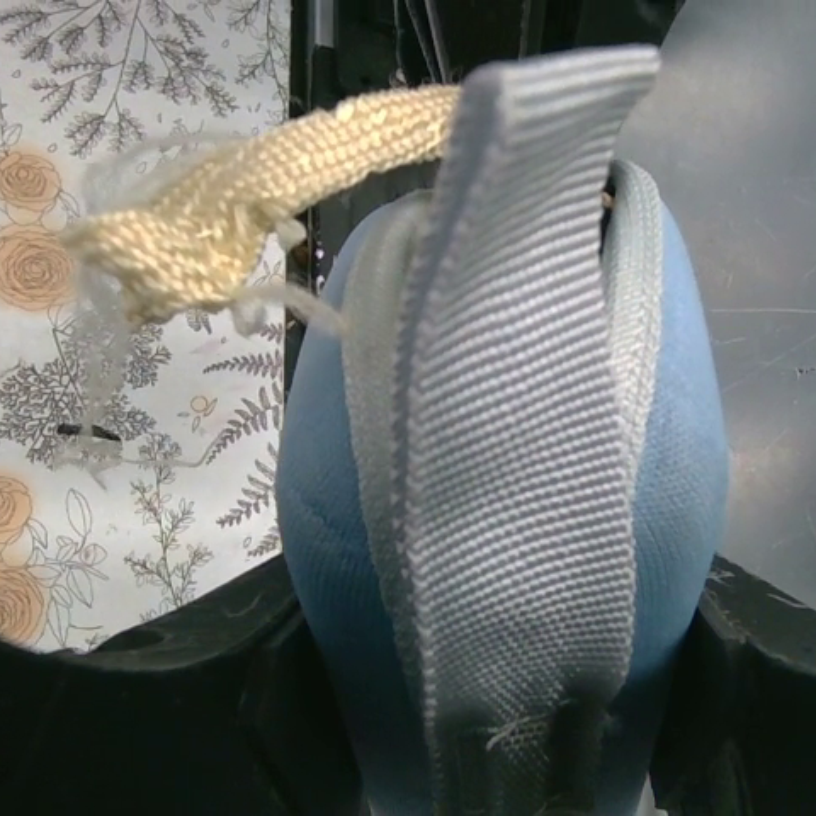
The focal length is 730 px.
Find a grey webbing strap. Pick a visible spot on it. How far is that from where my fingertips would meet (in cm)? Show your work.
Where the fingertips would meet: pixel (507, 508), depth ≈ 14.9 cm
Grey webbing strap: pixel (512, 468), depth ≈ 6.4 cm
Ahead = object depth - fingertip depth = 6.4 - 14.9 = -8.5 cm
Right of the fingertips ≈ 0.2 cm
Down from the fingertips ≈ -1.4 cm
Total distance = √(ahead² + right² + down²) = √((-8.5)² + 0.2² + (-1.4)²) = 8.6 cm
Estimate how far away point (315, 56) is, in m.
0.399
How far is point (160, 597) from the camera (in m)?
0.316
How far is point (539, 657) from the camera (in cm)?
6.9
